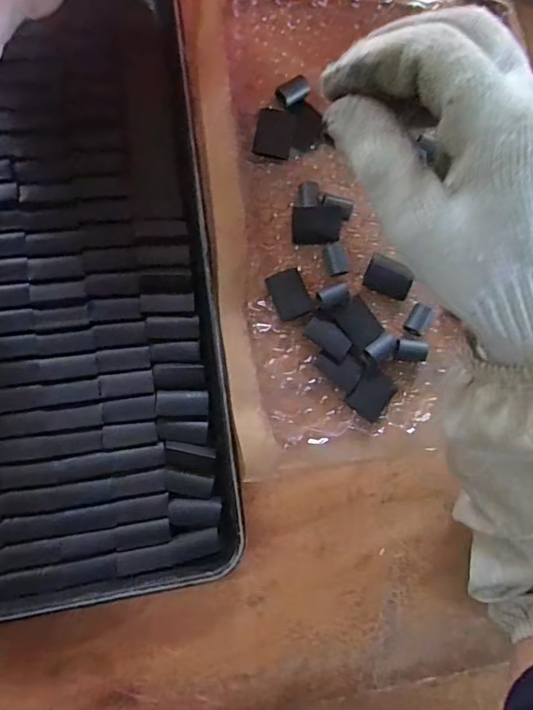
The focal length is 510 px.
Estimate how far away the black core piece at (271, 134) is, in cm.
34.4
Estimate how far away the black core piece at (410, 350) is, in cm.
34.6
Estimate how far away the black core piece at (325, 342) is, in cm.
34.0
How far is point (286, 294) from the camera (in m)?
0.34
